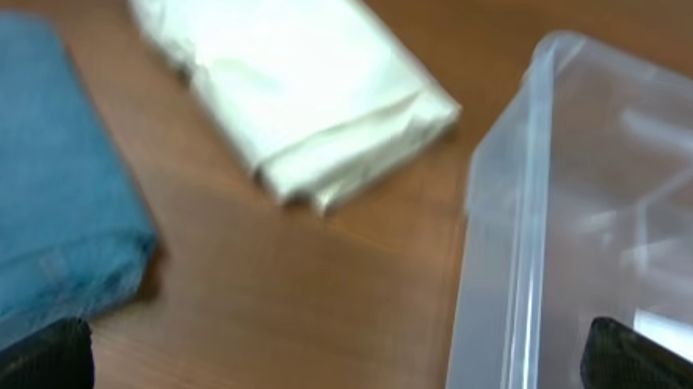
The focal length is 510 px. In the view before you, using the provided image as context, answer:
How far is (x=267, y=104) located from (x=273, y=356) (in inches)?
7.16

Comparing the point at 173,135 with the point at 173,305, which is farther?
the point at 173,135

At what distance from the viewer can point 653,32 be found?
0.598 meters

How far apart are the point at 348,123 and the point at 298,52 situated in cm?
7.2

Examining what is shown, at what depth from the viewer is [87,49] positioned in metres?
0.408

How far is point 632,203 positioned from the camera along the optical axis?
476mm

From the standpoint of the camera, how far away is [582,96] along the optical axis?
0.383 meters

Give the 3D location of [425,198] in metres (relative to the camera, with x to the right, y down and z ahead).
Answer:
(0.067, 0.003, 0.433)

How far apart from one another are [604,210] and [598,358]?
42.3 cm

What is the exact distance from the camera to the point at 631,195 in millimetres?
470

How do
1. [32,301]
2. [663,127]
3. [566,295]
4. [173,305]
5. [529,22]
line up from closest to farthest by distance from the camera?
[32,301]
[173,305]
[663,127]
[566,295]
[529,22]

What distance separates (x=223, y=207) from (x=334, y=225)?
8.7 centimetres

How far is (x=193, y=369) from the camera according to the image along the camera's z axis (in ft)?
1.117

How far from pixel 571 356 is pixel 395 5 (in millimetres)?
361

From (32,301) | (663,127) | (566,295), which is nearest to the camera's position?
(32,301)

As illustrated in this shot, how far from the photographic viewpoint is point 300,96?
0.389 metres

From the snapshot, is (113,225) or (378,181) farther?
(378,181)

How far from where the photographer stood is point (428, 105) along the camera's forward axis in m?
0.428

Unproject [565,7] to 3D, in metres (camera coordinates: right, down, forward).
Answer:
(0.253, -0.217, 0.577)

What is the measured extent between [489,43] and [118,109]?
1.202ft

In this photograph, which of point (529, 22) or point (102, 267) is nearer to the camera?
point (102, 267)

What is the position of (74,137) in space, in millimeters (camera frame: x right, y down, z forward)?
(-182, -38, 336)

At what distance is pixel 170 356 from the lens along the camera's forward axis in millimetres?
340
